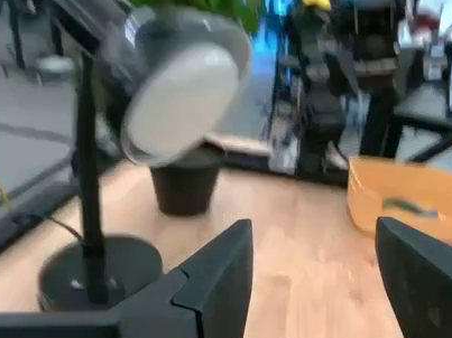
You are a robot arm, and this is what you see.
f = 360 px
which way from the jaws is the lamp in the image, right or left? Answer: left
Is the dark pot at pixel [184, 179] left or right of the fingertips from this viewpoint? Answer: left
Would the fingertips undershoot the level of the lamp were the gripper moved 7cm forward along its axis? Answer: yes
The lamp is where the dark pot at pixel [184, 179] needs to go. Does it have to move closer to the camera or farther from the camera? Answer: closer
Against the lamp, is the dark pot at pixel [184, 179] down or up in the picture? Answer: down
